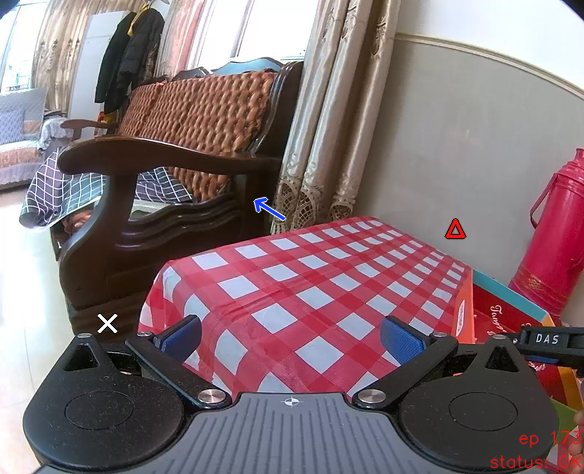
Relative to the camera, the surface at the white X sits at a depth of 21 inches.
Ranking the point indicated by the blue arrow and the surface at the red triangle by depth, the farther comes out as the point indicated by the blue arrow.
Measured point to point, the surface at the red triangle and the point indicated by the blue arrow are 21 inches apart.
